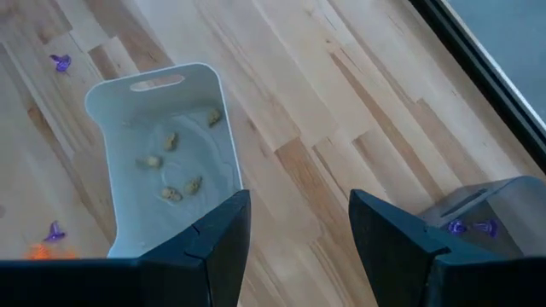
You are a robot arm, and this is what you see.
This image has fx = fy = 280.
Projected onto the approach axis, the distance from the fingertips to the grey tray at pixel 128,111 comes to 22.5 cm.
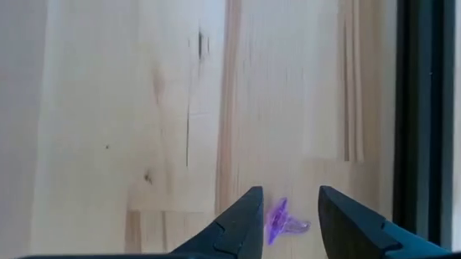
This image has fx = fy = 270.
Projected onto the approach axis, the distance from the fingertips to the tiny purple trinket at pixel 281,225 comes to 2.4 cm.
